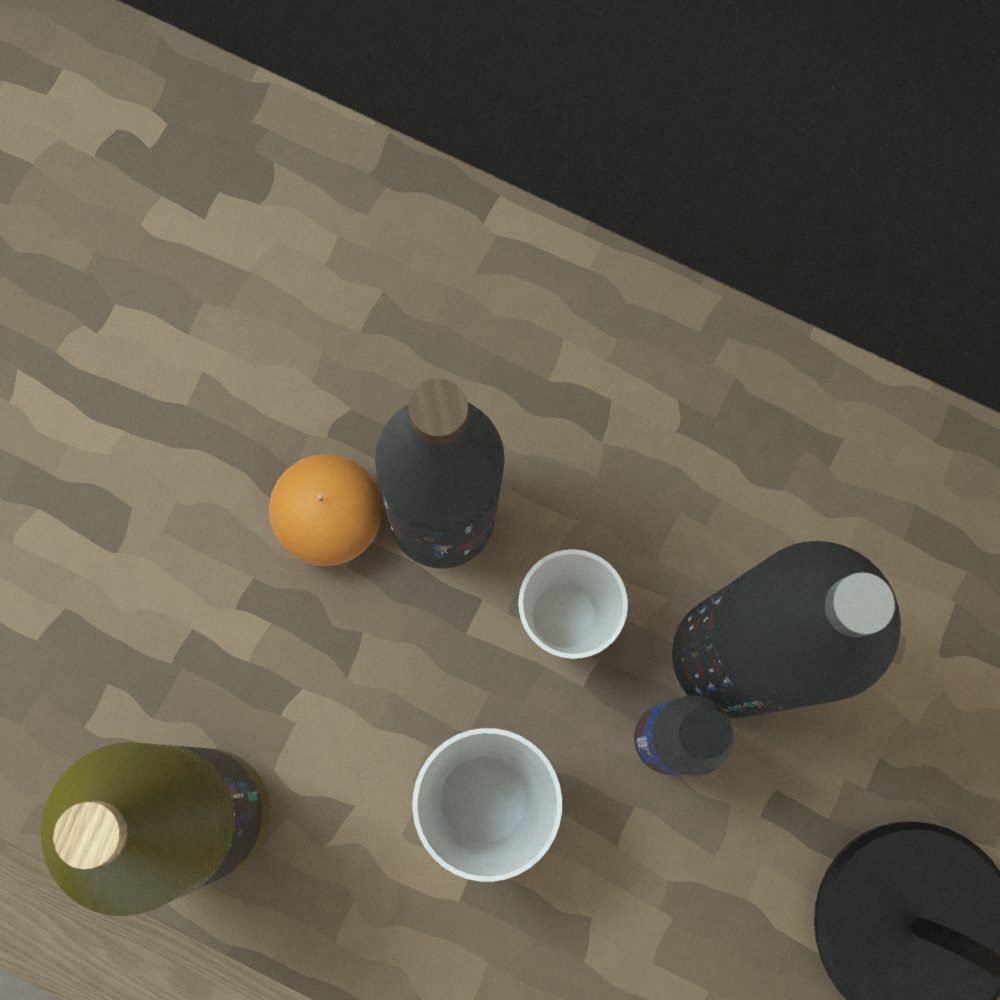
Find the distance between the spot at <699, 573> and the bottle at pixel <151, 824>. Give it in cm. -> 45.6
how far is the spot at <567, 499> from the cup at pixel <573, 603> in real life
Give it in cm. -> 7.6
Does the gap between the lens and the spot at <366, 526> exceed 140 centimeters? -> no
Please verify whether the lens is less than 200 centimeters from the bottle at pixel <151, 824>. -> yes
Distance, the spot at <867, 963> to the spot at <231, 181>? Give it in cm. -> 72.1
What's the z-distance of the cup at pixel <573, 603> from the camera? Give it in cm. -> 96.2
